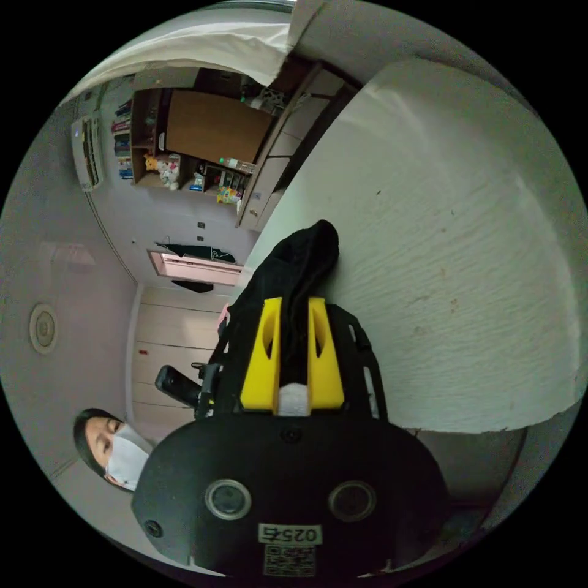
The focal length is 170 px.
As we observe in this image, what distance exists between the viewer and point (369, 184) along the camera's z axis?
155 millimetres

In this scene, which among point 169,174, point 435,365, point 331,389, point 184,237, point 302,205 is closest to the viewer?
point 331,389

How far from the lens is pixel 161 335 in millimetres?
2791

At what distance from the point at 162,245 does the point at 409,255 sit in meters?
2.914

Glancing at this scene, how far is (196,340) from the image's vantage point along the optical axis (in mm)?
3210

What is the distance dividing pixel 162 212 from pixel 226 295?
2.365 meters

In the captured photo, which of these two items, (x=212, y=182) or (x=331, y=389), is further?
(x=212, y=182)

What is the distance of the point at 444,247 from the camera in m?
0.090

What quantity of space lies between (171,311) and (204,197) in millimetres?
2574

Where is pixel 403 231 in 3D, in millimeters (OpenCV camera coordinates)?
(90, -56, 121)

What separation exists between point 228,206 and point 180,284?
2.076 meters

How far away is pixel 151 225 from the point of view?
1.654m

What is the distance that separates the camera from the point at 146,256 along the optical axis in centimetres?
213.1

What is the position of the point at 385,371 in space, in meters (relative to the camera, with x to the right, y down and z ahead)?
(0.073, 0.058, 0.121)

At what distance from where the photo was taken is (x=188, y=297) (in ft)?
10.864

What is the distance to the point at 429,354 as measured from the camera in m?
0.093

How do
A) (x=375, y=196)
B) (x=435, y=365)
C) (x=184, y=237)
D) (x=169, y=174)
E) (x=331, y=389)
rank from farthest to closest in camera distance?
(x=184, y=237)
(x=169, y=174)
(x=375, y=196)
(x=435, y=365)
(x=331, y=389)

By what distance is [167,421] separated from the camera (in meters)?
2.287

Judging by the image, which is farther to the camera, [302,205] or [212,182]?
[212,182]

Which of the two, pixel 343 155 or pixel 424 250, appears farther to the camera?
pixel 343 155

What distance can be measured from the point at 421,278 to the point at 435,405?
9.0cm

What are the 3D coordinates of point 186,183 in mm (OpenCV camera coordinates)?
(-1043, -1100, 1221)

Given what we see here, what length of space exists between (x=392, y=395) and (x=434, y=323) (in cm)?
6.4
